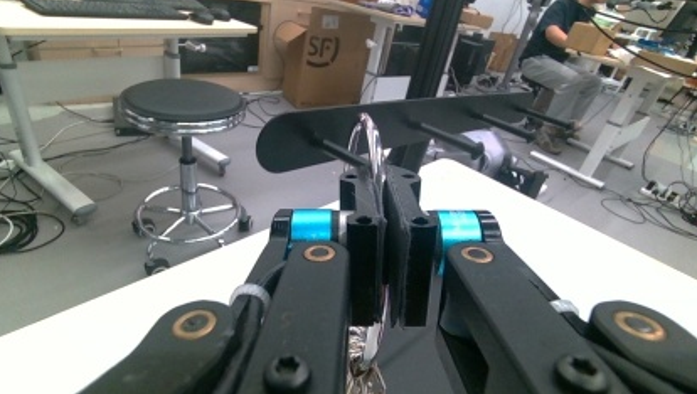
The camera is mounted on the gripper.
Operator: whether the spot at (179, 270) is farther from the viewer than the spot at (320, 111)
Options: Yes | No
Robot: Yes
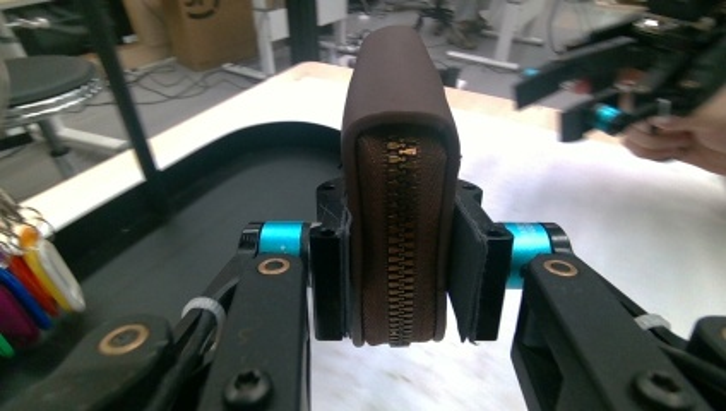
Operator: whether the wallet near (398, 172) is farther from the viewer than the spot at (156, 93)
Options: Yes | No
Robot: No
